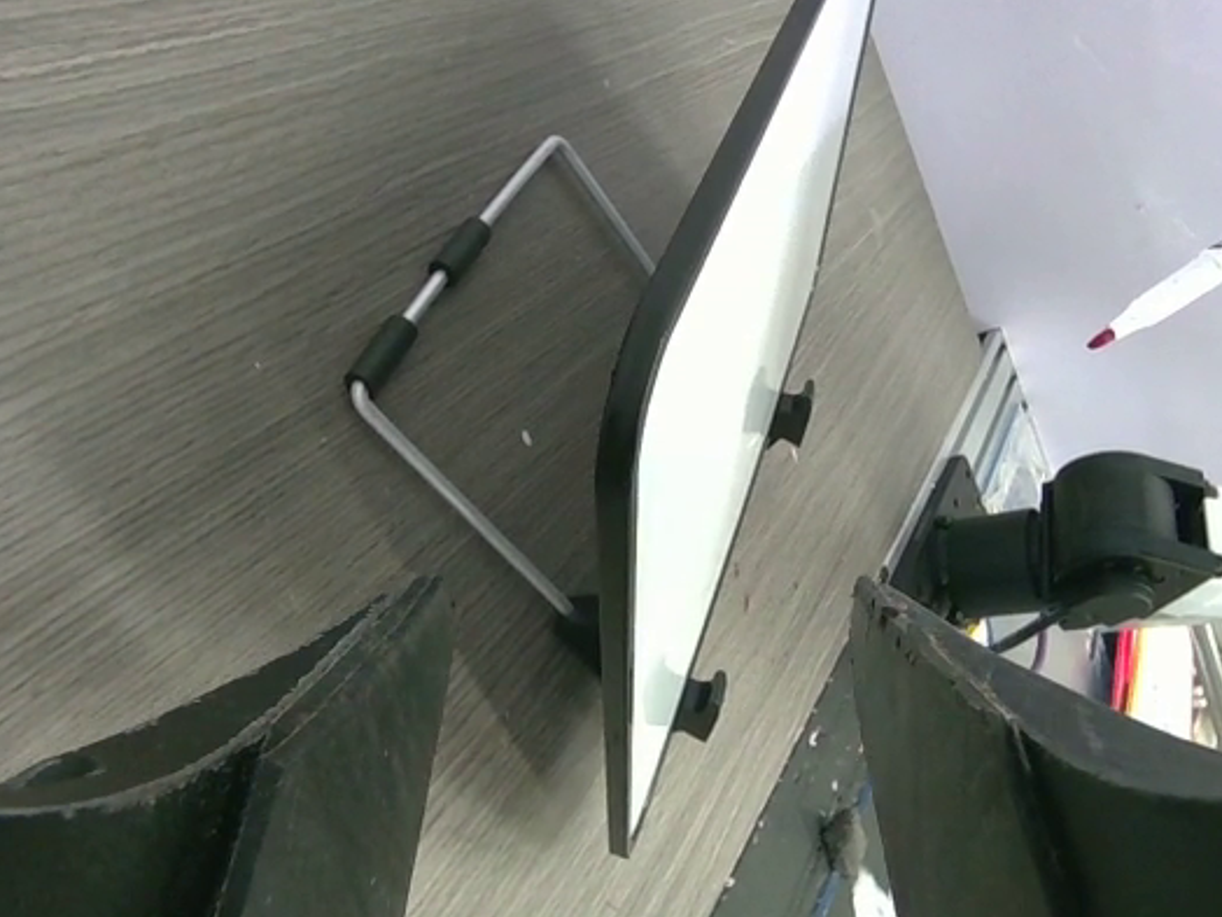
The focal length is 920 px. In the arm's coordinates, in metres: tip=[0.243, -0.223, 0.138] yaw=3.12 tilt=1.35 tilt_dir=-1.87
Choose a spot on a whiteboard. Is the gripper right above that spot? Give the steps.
Whiteboard: at (747, 199)
Spot straight below the gripper: (262, 666)
Error right in the image ≈ 0.007 m
Error up in the image ≈ 0.073 m
Image right, in the arm's axes = (cos(yaw), sin(yaw)) = (cos(3.12), sin(3.12)) = (-1.000, 0.022)
Image up, in the arm's axes = (-sin(yaw), cos(yaw)) = (-0.022, -1.000)
Move = error right × image right + error up × image up = 0.007 × (-1.000, 0.022) + 0.073 × (-0.022, -1.000) = (-0.009, -0.073) m
New position = tip + move = (0.243, -0.223) + (-0.009, -0.073) = (0.234, -0.296) m
Distance to move = √((-0.009)² + (-0.073)²) = 0.074 m
Lined up (within 0.02 m)? 0.074 ≥ 0.02, so no
